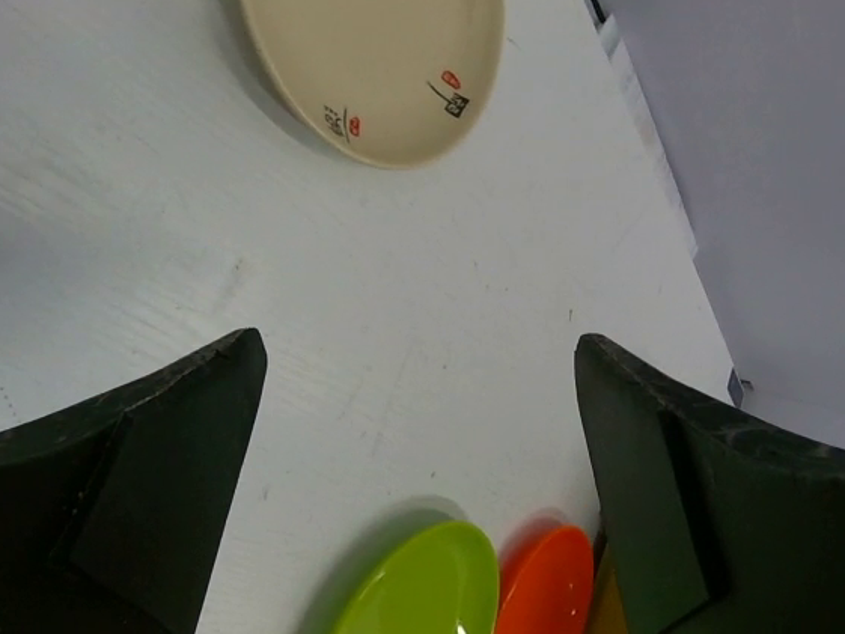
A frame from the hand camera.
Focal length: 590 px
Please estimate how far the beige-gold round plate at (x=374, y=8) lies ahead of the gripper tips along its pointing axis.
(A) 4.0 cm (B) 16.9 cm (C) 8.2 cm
(B)
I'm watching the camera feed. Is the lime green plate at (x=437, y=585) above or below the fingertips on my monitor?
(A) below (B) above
(A)
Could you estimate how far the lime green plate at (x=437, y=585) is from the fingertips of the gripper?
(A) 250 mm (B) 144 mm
(A)
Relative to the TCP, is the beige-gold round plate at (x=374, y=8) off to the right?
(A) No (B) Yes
(A)
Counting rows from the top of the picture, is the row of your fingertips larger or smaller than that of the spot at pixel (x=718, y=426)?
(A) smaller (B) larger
(A)
